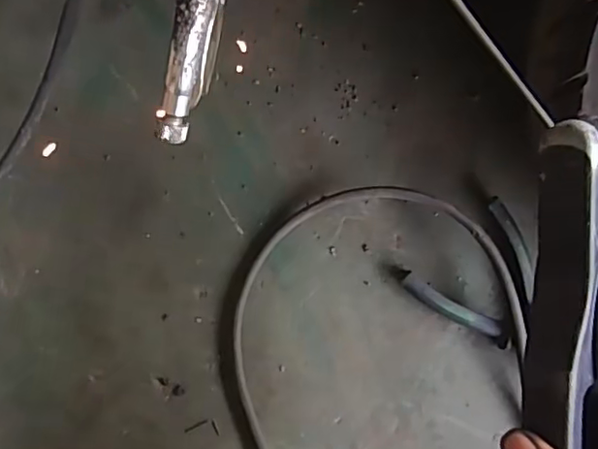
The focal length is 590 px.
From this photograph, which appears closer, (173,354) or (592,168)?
(592,168)

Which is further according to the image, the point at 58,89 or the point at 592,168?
the point at 58,89

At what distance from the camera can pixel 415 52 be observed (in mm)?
559

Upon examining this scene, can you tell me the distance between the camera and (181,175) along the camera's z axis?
540 millimetres

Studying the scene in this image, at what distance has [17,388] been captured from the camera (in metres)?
0.52

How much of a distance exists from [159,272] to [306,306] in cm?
13.8

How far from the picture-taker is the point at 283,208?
1.774 feet

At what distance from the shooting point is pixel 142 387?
1.725 ft

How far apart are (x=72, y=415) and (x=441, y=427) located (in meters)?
0.32

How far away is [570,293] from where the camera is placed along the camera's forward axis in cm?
28.7

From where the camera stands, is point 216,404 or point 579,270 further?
point 216,404

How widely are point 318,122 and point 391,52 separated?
0.10 m

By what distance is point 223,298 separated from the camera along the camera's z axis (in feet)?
1.76

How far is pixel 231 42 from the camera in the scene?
0.55 m

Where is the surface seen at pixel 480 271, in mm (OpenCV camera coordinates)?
(163, 41, 540)

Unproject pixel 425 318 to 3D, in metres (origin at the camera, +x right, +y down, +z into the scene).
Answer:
(0.113, 0.083, 0.538)

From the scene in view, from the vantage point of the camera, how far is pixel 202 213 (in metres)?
0.54

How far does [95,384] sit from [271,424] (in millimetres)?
159

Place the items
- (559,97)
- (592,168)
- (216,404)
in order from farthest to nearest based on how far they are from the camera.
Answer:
(216,404), (559,97), (592,168)

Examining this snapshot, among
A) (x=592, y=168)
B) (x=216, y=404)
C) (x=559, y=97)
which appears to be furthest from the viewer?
(x=216, y=404)

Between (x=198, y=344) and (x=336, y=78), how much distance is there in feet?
0.91

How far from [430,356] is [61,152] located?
0.38 metres

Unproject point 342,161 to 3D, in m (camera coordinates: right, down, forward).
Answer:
(0.040, -0.059, 0.546)
